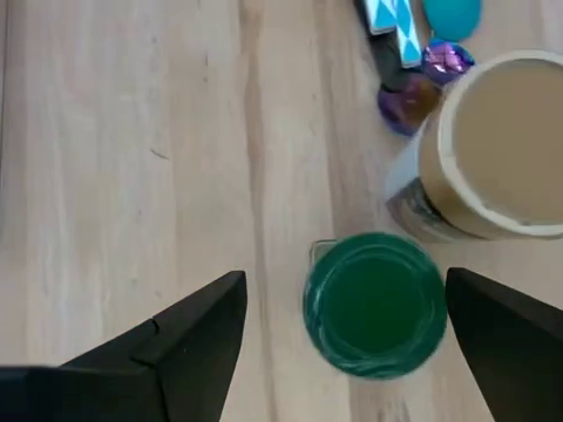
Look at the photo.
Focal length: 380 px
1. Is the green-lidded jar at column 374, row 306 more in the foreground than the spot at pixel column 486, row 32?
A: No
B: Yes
B
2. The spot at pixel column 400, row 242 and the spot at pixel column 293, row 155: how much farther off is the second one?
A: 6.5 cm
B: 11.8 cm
B
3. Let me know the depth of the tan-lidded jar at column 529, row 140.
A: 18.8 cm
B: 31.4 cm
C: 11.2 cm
C
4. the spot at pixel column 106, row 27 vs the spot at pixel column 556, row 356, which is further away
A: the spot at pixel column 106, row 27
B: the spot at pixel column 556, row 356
A
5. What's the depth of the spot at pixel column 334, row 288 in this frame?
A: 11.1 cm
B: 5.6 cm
A
